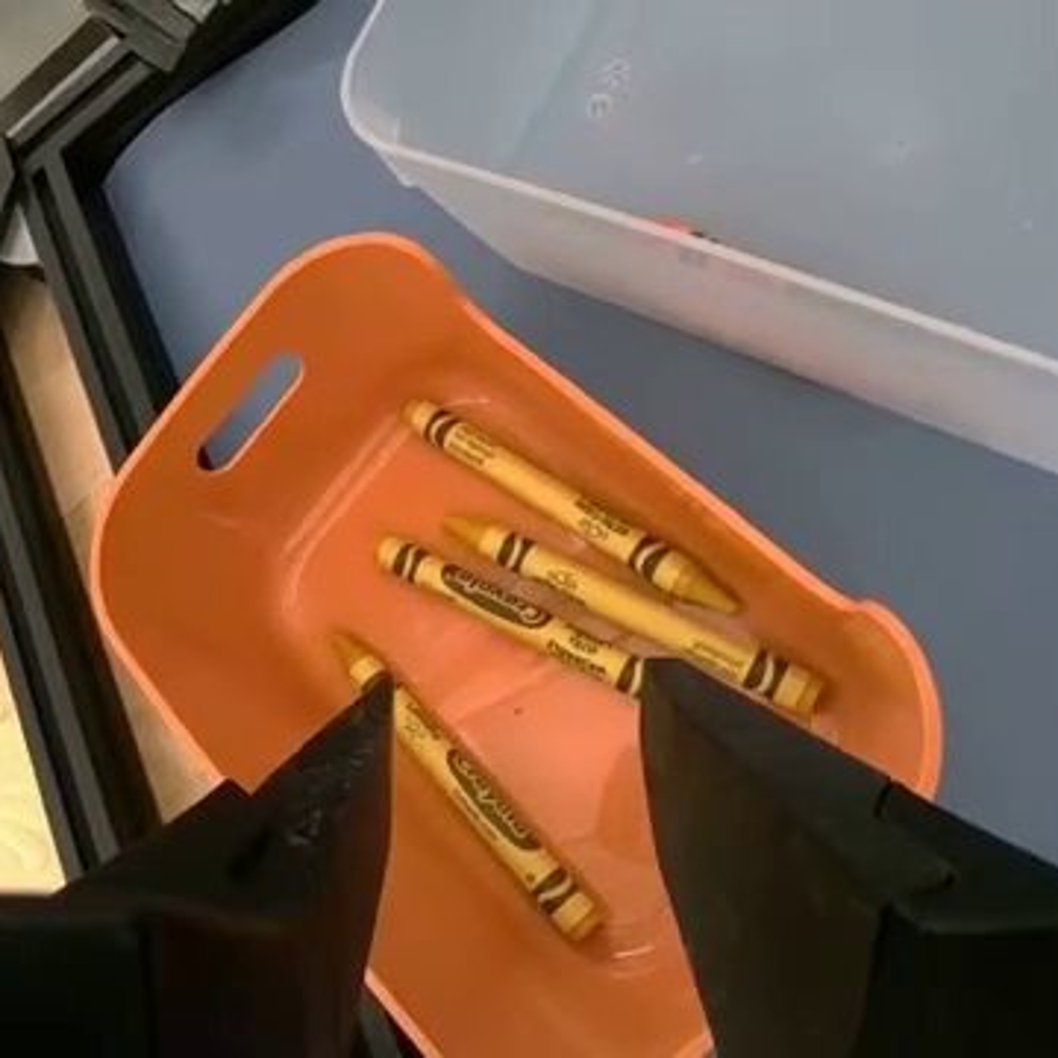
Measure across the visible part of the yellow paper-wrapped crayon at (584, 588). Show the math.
Real size ≈ 9.1 cm
Opposite edges: (447, 523), (815, 699)
Apparent size = √((815 - 447)² + (699 - 523)²) = 408 px
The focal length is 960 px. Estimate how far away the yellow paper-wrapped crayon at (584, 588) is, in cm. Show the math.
Distance from the camera = focal length × real size / apparent size = 960 × 9.1 / 408 = 21.4 cm
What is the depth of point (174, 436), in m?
0.211
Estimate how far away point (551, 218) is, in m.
0.184
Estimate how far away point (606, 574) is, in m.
0.217
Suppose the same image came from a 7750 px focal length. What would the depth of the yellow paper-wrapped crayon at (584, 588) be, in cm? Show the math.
Distance from the camera = focal length × real size / apparent size = 7750 × 9.1 / 408 = 172.9 cm
